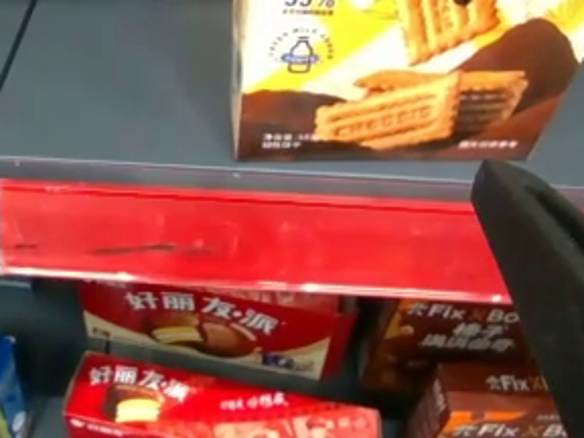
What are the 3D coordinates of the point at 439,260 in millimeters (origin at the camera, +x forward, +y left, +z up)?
(270, -55, -16)

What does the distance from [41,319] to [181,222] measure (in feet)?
1.496

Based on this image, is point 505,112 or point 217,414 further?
point 217,414

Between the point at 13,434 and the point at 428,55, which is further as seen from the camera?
the point at 13,434

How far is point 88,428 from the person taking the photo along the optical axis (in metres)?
0.497

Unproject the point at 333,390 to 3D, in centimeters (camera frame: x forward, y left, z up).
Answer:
(65.5, -3.6, -16.3)

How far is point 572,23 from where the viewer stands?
0.230 metres

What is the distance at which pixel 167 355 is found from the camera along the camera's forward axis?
0.650m

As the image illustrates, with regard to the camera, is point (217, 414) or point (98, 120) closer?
point (98, 120)

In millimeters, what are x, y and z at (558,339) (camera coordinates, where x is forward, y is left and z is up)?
(103, -37, -17)

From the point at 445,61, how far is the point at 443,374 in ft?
1.076

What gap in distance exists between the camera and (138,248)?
0.250 metres

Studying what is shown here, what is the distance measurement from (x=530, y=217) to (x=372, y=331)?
51.7 cm

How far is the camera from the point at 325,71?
0.227 meters

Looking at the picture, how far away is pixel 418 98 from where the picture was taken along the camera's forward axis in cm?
24.4

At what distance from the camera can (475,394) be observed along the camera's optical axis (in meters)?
0.499

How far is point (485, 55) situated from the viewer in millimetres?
234

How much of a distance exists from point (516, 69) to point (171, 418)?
1.204 ft

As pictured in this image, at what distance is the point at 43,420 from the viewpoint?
23.22 inches

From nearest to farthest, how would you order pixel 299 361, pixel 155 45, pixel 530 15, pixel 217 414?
pixel 530 15 → pixel 155 45 → pixel 217 414 → pixel 299 361

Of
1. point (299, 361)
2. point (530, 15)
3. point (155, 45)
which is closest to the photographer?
point (530, 15)

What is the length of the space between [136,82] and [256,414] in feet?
1.013
